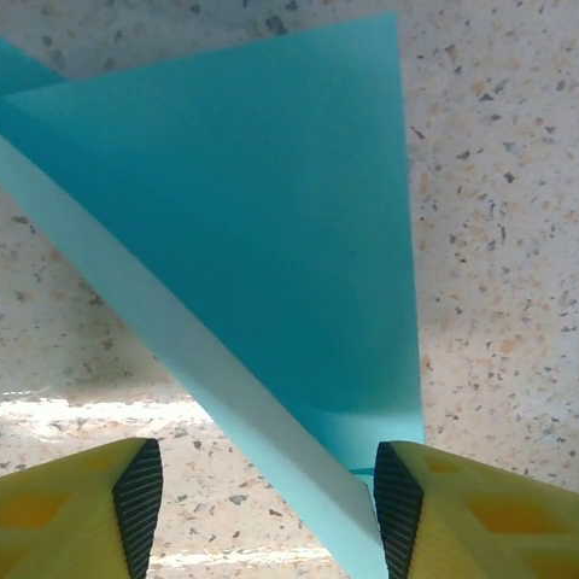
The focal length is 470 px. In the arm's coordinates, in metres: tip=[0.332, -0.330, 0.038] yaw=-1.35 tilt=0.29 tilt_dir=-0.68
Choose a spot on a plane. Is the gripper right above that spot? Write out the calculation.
Plane: pixel (238, 241)
Going straight down, the gripper lands at: (249, 409)
Gap right in the picture ≈ -0.001 m
Gap up in the picture ≈ 0.040 m
Picture right, in the arm's axes = (cos(yaw), sin(yaw)) = (cos(-1.35), sin(-1.35)) = (0.219, -0.976)
Picture up, in the arm's axes = (-sin(yaw), cos(yaw)) = (0.976, 0.219)
Move = gap right · picture right + gap up · picture up = -0.001 · (0.219, -0.976) + 0.040 · (0.976, 0.219) = (0.039, 0.010) m
New position = tip + move = (0.332, -0.330) + (0.039, 0.010) = (0.371, -0.320) m
Distance to move = √(0.039² + 0.010²) = 0.040 m
Lined up (within 0.02 m)? 0.040 ≥ 0.02, so no
